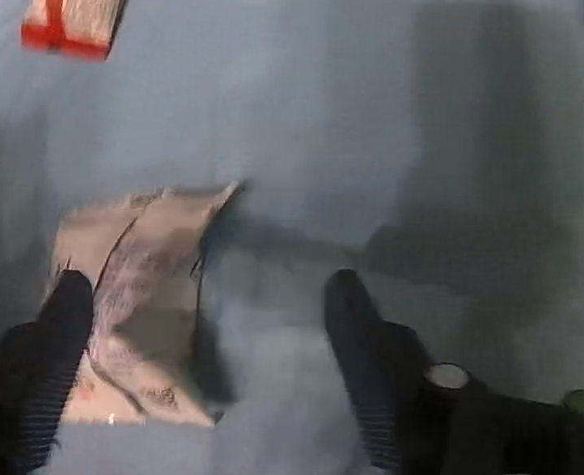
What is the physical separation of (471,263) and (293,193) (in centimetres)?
6.3

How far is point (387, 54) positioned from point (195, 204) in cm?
8.7

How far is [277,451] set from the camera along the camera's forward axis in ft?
0.50

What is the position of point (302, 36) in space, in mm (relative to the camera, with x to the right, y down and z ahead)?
(5, -75, 177)

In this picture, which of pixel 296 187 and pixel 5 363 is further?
pixel 296 187

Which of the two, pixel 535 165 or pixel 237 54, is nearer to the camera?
pixel 535 165

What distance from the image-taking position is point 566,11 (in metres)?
0.15

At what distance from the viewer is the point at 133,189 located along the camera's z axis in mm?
184

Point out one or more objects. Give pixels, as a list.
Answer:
- white snack packet (147, 294)

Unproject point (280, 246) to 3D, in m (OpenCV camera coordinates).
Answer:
(-0.004, 0.003, 0.165)

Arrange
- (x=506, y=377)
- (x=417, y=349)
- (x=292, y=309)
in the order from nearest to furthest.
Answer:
1. (x=417, y=349)
2. (x=506, y=377)
3. (x=292, y=309)

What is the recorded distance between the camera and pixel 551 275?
14.1 cm

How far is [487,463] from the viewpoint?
0.06 m

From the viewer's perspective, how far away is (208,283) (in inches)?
6.65

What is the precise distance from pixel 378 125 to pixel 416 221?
0.115 ft

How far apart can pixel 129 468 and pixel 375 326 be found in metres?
0.12

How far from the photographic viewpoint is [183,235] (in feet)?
0.55

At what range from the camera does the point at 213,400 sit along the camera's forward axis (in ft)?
0.53
